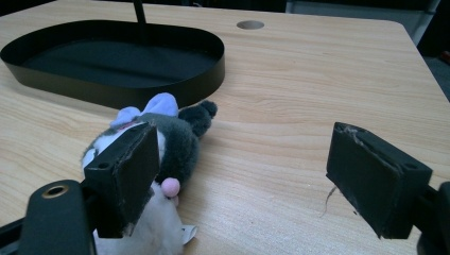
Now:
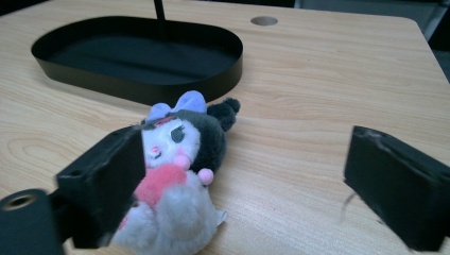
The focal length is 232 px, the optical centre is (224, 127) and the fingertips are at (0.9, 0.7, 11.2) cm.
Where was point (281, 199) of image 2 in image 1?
[261, 210]
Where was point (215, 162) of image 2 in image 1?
[184, 170]
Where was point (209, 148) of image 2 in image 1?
[175, 155]
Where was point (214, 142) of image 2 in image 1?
[182, 148]
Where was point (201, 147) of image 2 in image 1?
[165, 153]
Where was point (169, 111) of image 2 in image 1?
[137, 114]
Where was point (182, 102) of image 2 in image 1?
[151, 105]
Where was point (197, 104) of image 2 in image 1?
[168, 107]
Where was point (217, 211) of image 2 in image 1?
[185, 227]
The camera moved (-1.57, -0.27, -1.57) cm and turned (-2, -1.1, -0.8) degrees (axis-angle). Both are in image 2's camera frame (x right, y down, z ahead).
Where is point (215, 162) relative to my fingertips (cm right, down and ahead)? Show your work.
In image 1: (184, 170)
Lens distortion: small
With the camera's turn undone = (184, 170) rotated by (2, 1.1, 0.8) degrees = (188, 161)
Parallax in x = 188 - 215 = -27 px
Pixels from centre = 188 - 224 = -36 px
Depth = (focal length * move right - pixels from centre * move ahead) / parallax = (232 * (-1.57) - (-36) * (-1.57)) / (-27) = (-364.24 - 56.52) / (-27) = -420.76 / (-27) = 15.6 cm
Right of the camera = (x - centre x) * depth / focal length = (215 - 224) * 15.6 / 232 = -0.6 cm
Down from the camera = (y - centre y) * depth / focal length = (162 - 127) * 15.6 / 232 = 2.4 cm
From the fingertips = (right, down, depth) - fingertips = (-0.6, 2.4, 15.6) - (0.9, 0.7, 11.2) = (-1.5, 1.7, 4.4) cm
Would the fingertips close on that exact spot? no
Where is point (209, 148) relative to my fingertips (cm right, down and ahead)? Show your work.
In image 1: (175, 155)
Lens distortion: small
With the camera's turn undone = (175, 155) rotated by (2, 1.1, 0.8) degrees = (179, 146)
Parallax in x = 179 - 209 = -30 px
Pixels from centre = 179 - 224 = -45 px
Depth = (focal length * move right - pixels from centre * move ahead) / parallax = (232 * (-1.57) - (-45) * (-1.57)) / (-30) = (-364.24 - 70.65) / (-30) = -434.89 / (-30) = 14.5 cm
Right of the camera = (x - centre x) * depth / focal length = (209 - 224) * 14.5 / 232 = -0.9 cm
Down from the camera = (y - centre y) * depth / focal length = (148 - 127) * 14.5 / 232 = 1.3 cm
From the fingertips = (right, down, depth) - fingertips = (-0.9, 1.3, 14.5) - (0.9, 0.7, 11.2) = (-1.8, 0.6, 3.3) cm
Would the fingertips close on that exact spot? no
